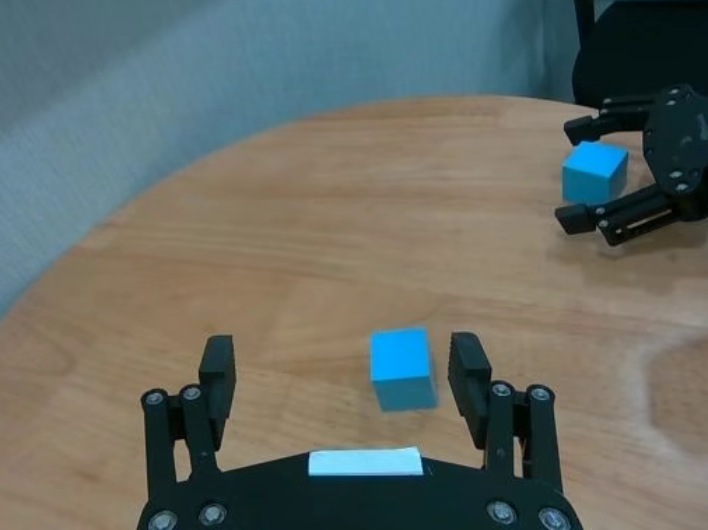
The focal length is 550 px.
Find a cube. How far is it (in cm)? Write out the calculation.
Pixel: (402, 372)
Opposite edges: (398, 331), (406, 409)
Size in pixels = sqrt((406 - 398)^2 + (409 - 331)^2) = 78 px
Real size ≈ 4.0 cm
Depth = focal length * real size / size in pixels = 550 * 4.0 / 78 = 28.2 cm
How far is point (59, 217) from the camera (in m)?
0.494
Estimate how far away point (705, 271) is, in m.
0.303
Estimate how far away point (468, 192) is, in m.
0.408
